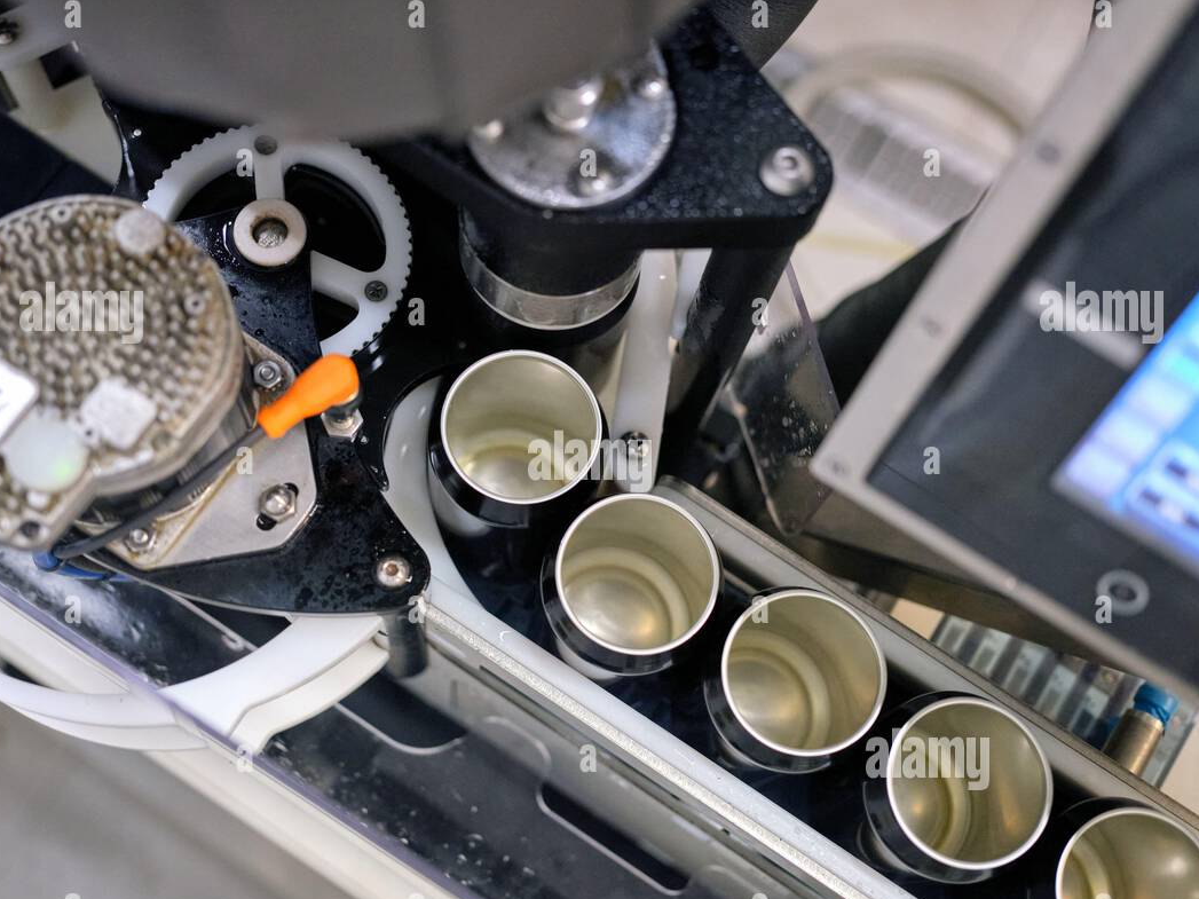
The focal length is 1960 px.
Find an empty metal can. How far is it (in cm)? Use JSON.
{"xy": [796, 683], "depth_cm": 67.3}
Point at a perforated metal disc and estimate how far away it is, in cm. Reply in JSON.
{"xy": [69, 367], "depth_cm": 53.3}
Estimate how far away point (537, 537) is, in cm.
63.0
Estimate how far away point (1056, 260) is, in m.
0.525
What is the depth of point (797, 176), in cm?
55.8
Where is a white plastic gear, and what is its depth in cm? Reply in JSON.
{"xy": [273, 187], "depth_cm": 64.1}
